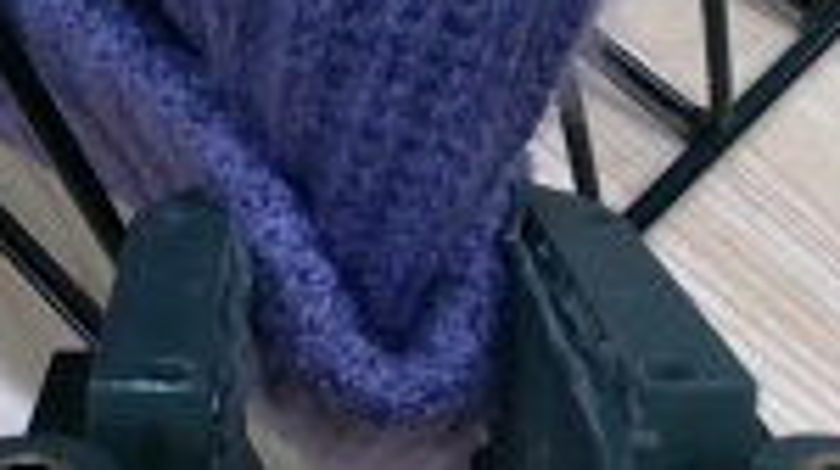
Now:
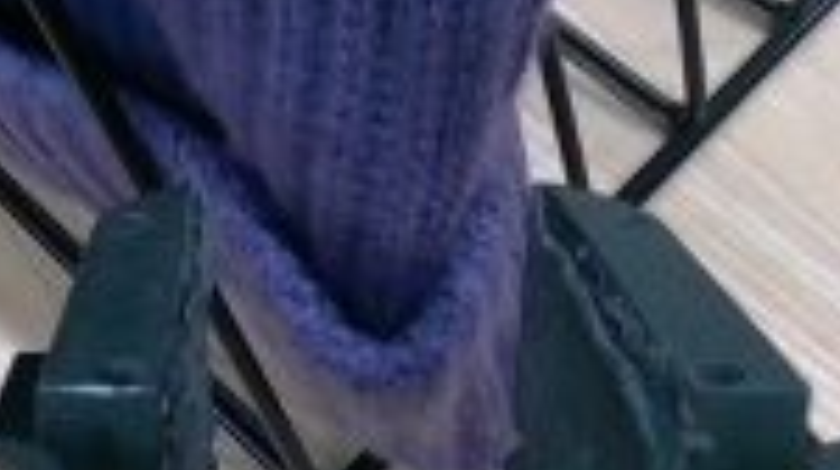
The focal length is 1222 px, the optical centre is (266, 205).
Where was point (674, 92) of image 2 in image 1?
[697, 96]
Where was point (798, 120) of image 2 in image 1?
[830, 128]
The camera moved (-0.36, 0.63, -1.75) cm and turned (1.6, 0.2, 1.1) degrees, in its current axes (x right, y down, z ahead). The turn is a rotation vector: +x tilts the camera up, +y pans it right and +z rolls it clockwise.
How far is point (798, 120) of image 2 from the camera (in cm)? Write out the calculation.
Match in image 1: (830, 128)
Lens distortion: small
Without the rotation = (830, 128) rotated by (-1.6, -0.2, -1.1) degrees = (823, 152)
Parallax in y = 152 - 120 = 32 px
Pixels from centre = 152 - 205 = -53 px
Depth = (focal length * move down - pixels from centre * move ahead) / parallax = (1222 * 0.63 - (-53) * (-1.75)) / 32 = (769.86 - 92.75) / 32 = 677.11 / 32 = 21.2 cm
